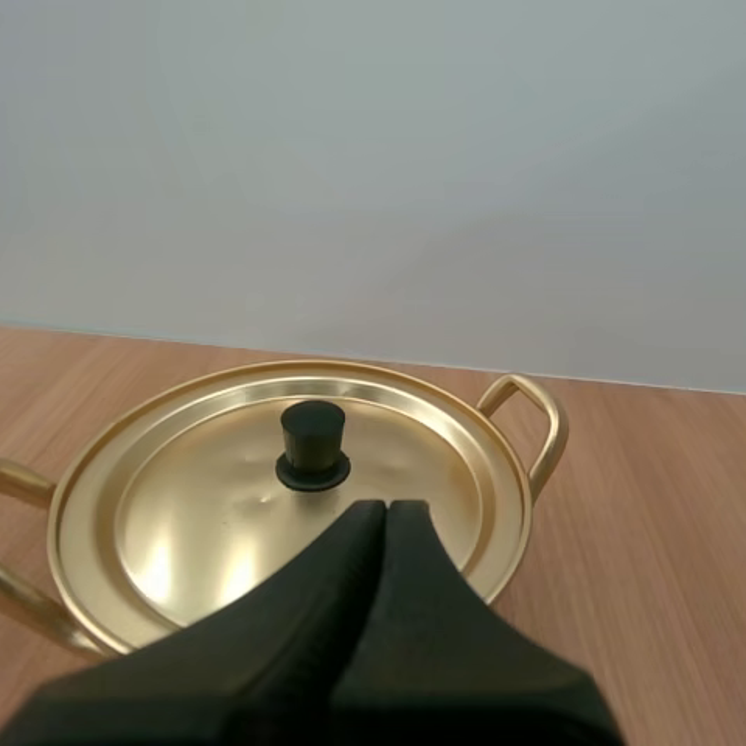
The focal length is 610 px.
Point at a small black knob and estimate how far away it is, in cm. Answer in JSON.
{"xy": [316, 446], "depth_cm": 20.9}
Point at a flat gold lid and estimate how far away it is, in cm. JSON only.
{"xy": [196, 496], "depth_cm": 21.3}
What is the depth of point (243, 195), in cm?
37.6
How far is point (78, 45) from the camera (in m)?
0.33
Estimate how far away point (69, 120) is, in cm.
34.8
